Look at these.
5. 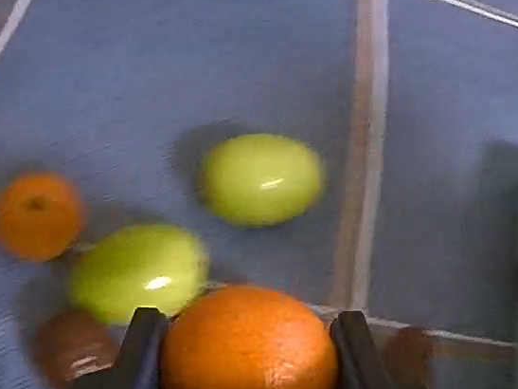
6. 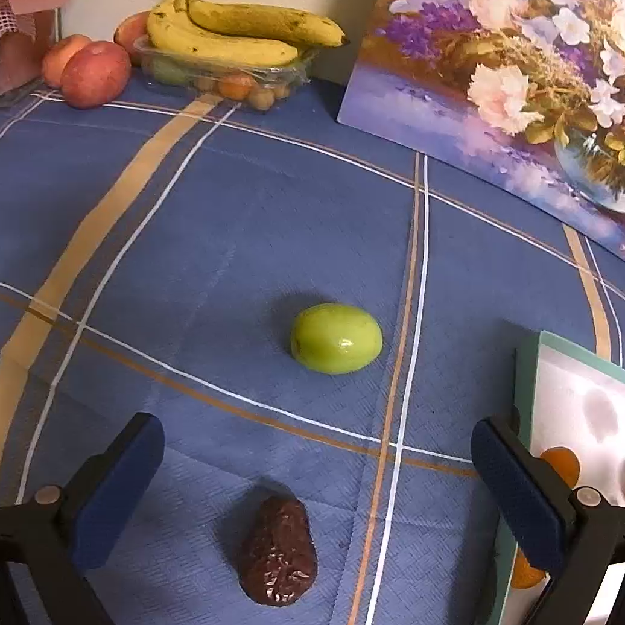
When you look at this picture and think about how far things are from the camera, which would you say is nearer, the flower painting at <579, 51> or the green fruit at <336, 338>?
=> green fruit
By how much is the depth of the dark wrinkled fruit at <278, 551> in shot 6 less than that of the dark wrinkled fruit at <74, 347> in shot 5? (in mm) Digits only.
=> 53
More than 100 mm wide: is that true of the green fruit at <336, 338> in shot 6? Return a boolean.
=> False
